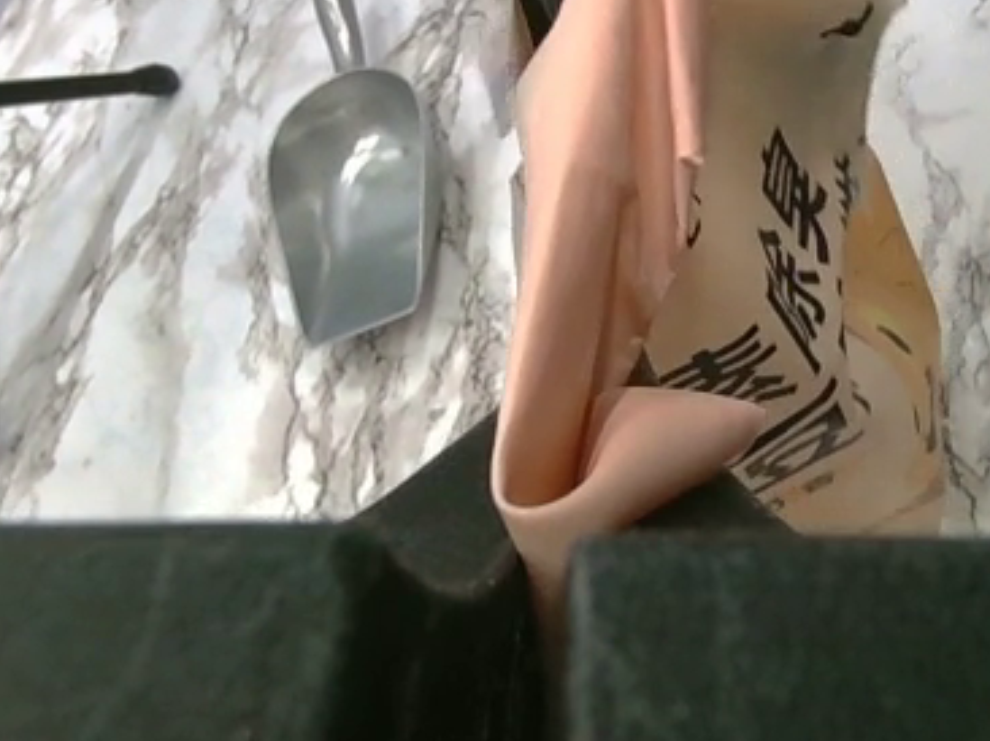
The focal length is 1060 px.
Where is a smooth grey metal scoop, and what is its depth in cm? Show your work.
Position in the image: (350, 158)
Edges: (272, 158), (427, 132)
Apparent size = √((427 - 272)² + (158 - 132)²) = 157 px
Physical size ≈ 7.2 cm
Depth = focal length · physical size / apparent size = 1060 · 7.2 / 157 = 48.6 cm
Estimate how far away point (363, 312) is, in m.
0.44
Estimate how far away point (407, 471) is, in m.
0.42
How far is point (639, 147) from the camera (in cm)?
9.8
